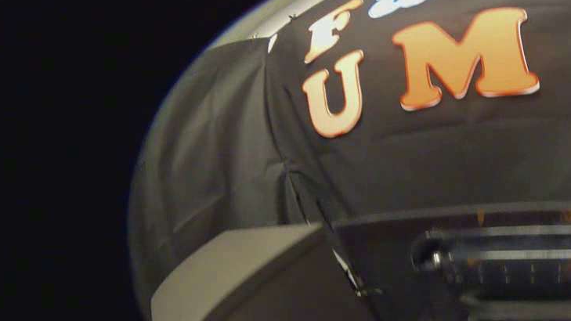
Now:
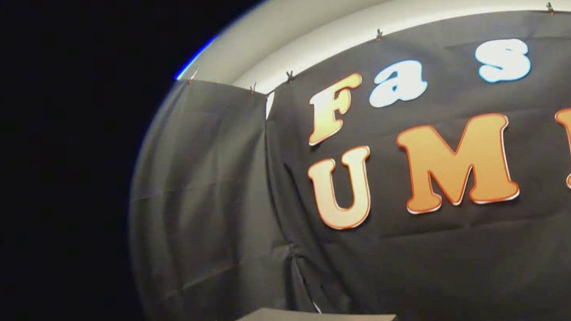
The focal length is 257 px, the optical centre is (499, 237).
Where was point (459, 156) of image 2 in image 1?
[464, 46]
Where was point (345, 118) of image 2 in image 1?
[341, 33]
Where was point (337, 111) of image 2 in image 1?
[335, 29]
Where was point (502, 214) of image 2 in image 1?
[517, 111]
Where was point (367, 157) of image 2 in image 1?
[360, 60]
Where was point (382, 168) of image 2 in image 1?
[376, 69]
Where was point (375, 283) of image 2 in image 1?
[367, 197]
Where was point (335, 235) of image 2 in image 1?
[329, 144]
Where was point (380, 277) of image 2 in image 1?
[372, 190]
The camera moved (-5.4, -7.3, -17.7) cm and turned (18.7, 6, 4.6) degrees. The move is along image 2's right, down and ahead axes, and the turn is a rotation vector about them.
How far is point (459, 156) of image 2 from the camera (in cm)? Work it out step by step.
In image 1: (464, 46)
Lens distortion: too large to triangulate
Depth ≈ 81.3 cm
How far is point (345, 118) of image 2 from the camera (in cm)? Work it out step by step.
In image 1: (341, 33)
Lens distortion: too large to triangulate
Depth ≈ 81.9 cm
